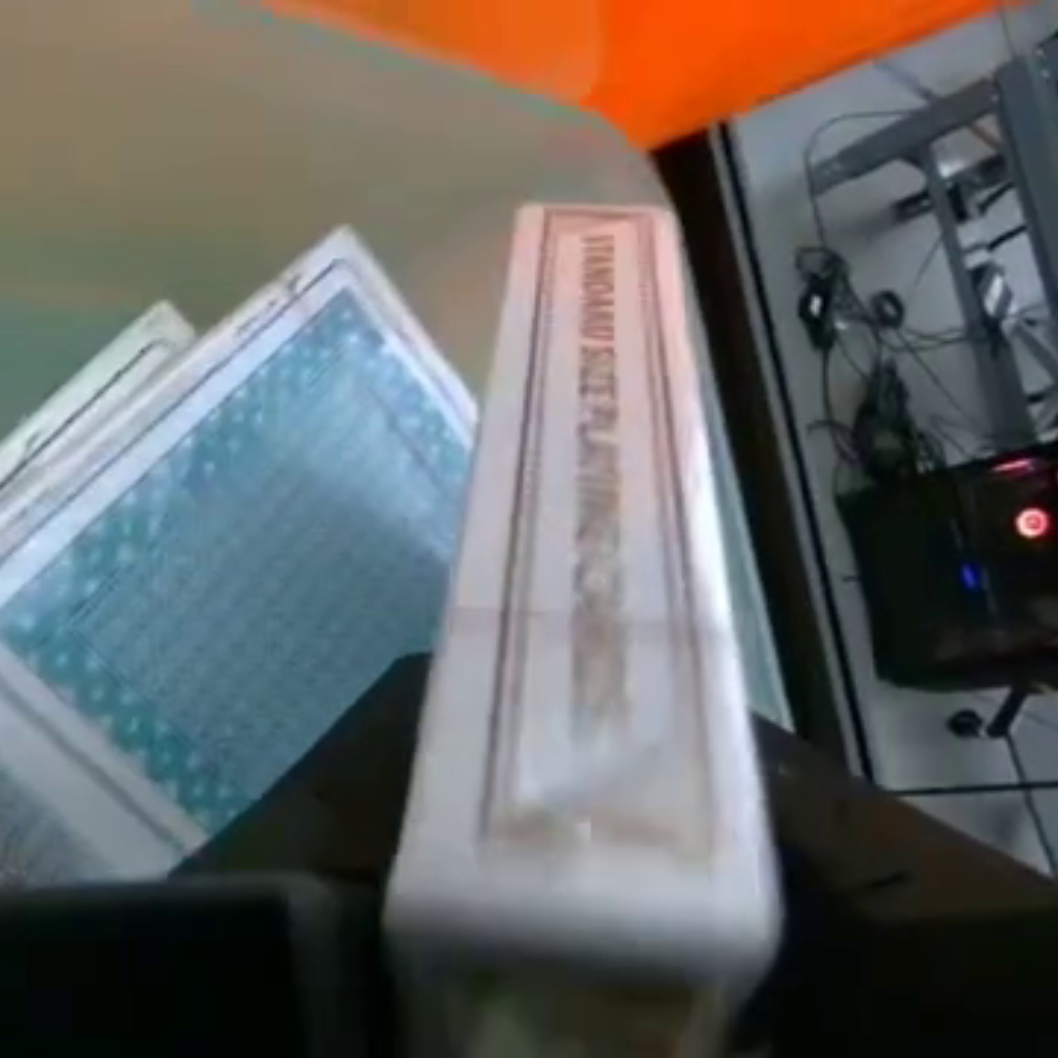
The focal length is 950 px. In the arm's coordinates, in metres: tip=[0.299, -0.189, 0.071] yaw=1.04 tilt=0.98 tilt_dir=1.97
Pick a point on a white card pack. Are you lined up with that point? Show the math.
White card pack: at (583, 589)
Going straight down, the gripper lands at: (247, 756)
Offset right in the picture ~ -0.025 m (as if seen from straight overhead; perspective puts the point's pixel right of the landing spot)
Offset up in the picture ~ 0.001 m
Picture right, in the arm's axes = (cos(yaw), sin(yaw)) = (cos(1.04), sin(1.04)) = (0.506, 0.862)
Picture up, in the arm's axes = (-sin(yaw), cos(yaw)) = (-0.862, 0.506)
Move = offset right * picture right + offset up * picture up = -0.025 * (0.506, 0.862) + 0.001 * (-0.862, 0.506) = (-0.014, -0.021) m
New position = tip + move = (0.299, -0.189) + (-0.014, -0.021) = (0.285, -0.210) m
Distance to move = sqrt((-0.014)**2 + (-0.021)**2) = 0.025 m
Lined up (within 0.02 m)? 0.025 >= 0.02, so no
